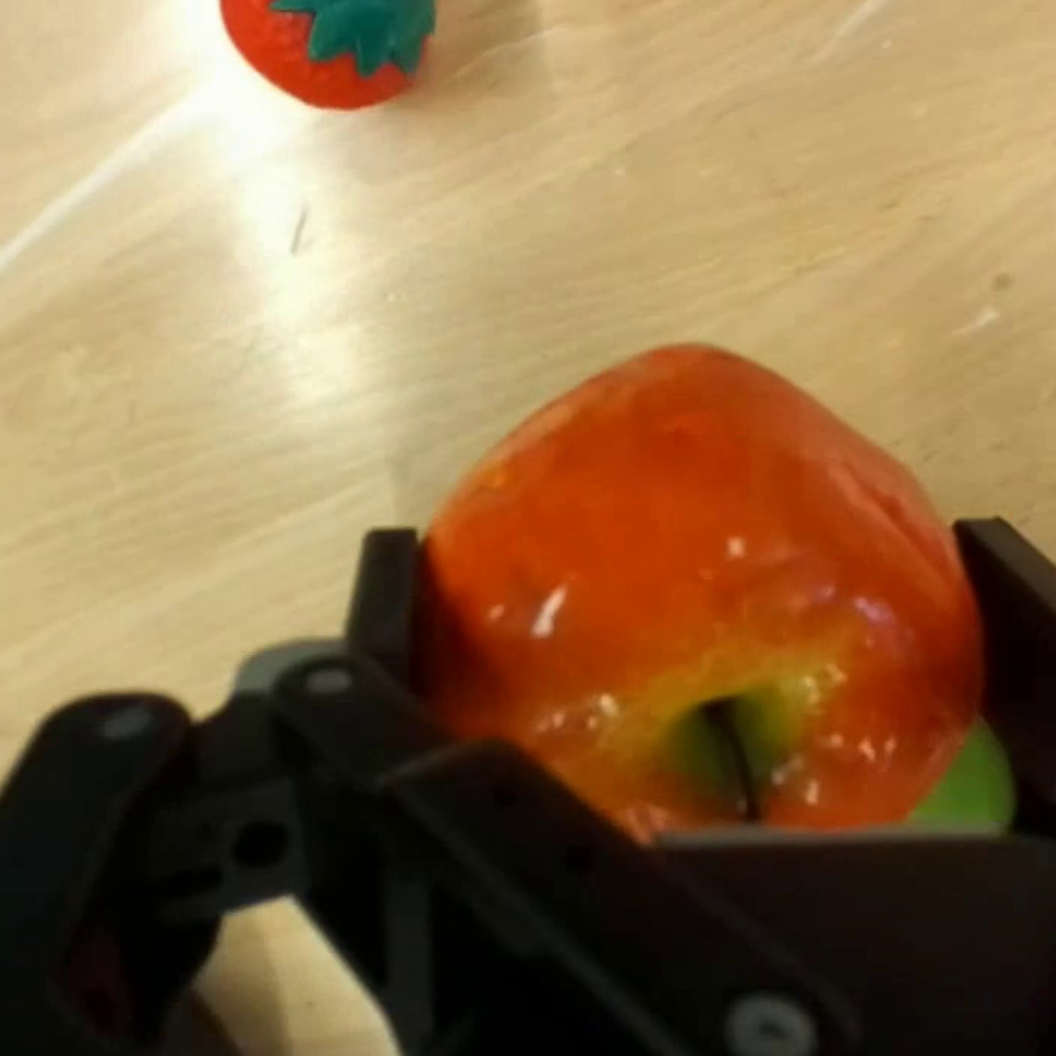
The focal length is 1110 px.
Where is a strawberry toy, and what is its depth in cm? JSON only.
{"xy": [331, 47], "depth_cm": 23.7}
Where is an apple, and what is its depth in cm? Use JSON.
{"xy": [700, 613], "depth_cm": 13.2}
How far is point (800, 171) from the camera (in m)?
0.244
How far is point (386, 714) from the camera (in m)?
0.110
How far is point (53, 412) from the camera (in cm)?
34.5
